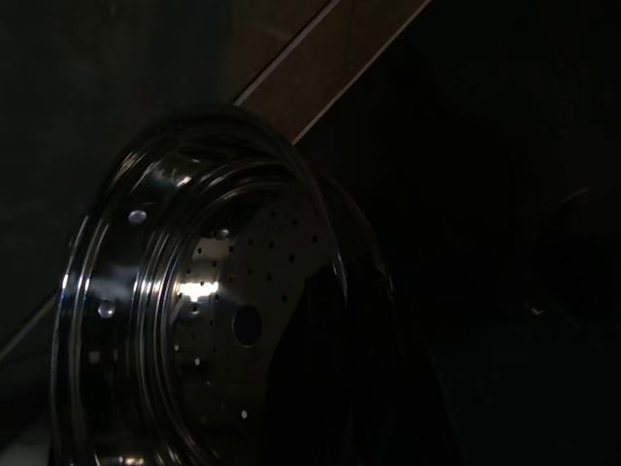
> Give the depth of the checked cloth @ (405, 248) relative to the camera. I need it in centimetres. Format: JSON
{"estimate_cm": null}
